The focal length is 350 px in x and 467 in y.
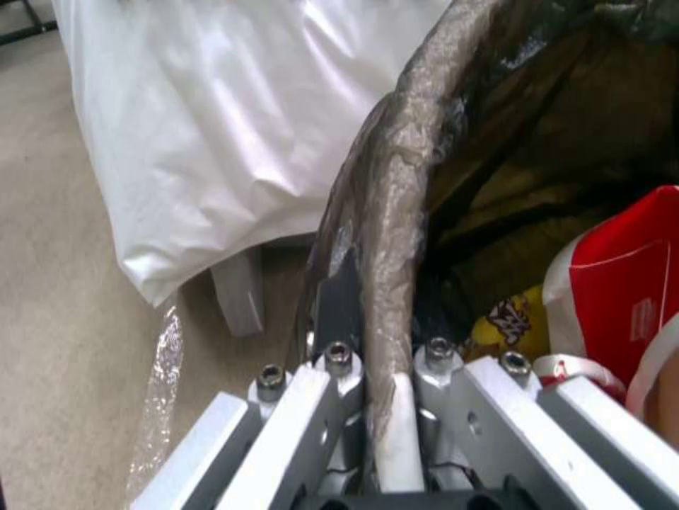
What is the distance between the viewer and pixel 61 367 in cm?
55.1

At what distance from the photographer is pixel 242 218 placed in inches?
13.16

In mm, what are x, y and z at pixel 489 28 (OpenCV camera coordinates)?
(54, -62, 123)

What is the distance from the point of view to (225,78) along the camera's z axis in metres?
0.288

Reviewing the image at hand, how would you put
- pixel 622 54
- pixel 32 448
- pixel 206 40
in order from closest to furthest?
pixel 622 54 < pixel 206 40 < pixel 32 448

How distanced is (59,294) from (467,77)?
757mm

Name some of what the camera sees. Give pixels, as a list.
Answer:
- yellow wrapper (513, 321)

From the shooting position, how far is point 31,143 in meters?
0.868

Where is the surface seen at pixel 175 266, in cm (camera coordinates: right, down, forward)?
(-16.7, 0.7, 35.1)

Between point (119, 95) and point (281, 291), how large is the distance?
355mm

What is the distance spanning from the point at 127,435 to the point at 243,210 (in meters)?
0.363

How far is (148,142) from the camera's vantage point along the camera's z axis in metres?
0.306

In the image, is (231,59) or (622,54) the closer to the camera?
(622,54)

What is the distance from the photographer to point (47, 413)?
51.3 centimetres

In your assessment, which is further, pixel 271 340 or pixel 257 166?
pixel 271 340

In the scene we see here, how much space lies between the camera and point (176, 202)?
323 millimetres

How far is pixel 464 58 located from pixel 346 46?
0.673 ft

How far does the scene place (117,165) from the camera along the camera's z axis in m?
0.321
